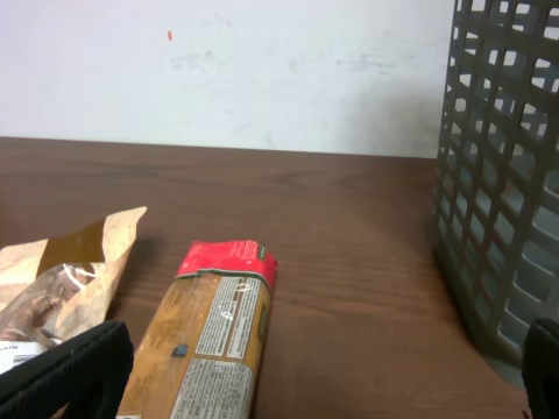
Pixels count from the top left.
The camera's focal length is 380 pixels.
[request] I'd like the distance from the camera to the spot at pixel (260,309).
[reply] Roughly 297 mm from the viewpoint.
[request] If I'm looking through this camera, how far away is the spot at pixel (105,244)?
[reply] Roughly 345 mm.
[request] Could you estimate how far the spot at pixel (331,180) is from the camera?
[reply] I'd say 542 mm.
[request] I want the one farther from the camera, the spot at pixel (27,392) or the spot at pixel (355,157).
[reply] The spot at pixel (355,157) is farther.
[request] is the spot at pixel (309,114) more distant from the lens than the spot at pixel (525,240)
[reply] yes
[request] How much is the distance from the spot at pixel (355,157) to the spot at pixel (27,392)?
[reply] Just about 583 mm.
